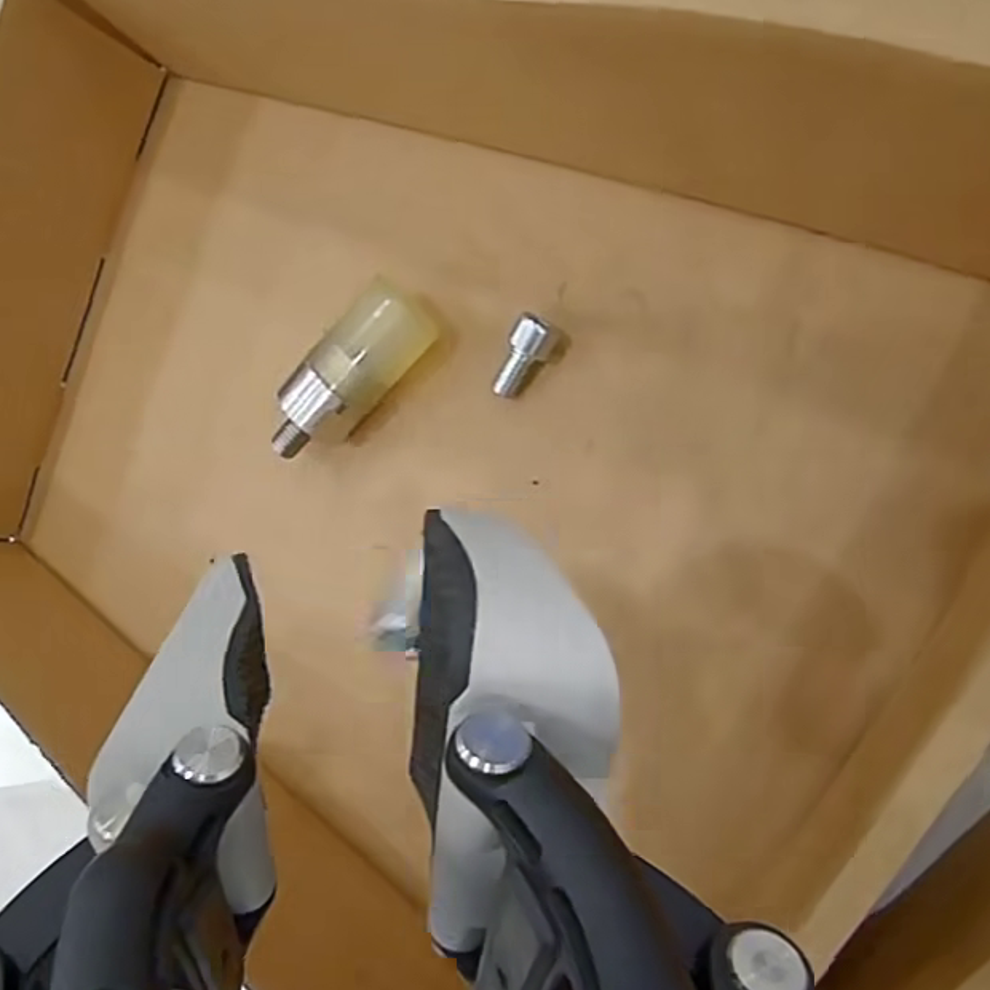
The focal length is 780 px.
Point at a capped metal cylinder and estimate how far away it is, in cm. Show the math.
Position in the image: (358, 361)
Endpoints: (276, 453), (414, 300)
Size in the image = √((414 − 276)² + (453 − 300)²) = 206 px
Real size ≈ 6.4 cm
Depth = focal length × real size ÷ size in the image = 780 × 6.4 ÷ 206 = 24.2 cm
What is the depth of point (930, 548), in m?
0.160
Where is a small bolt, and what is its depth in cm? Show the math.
Position in the image: (530, 355)
Endpoints: (494, 383), (553, 324)
Size in the image = √((553 − 494)² + (383 − 324)²) = 83 px
Real size ≈ 2.2 cm
Depth = focal length × real size ÷ size in the image = 780 × 2.2 ÷ 83 = 20.7 cm
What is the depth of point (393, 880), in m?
0.224
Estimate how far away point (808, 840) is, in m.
0.155
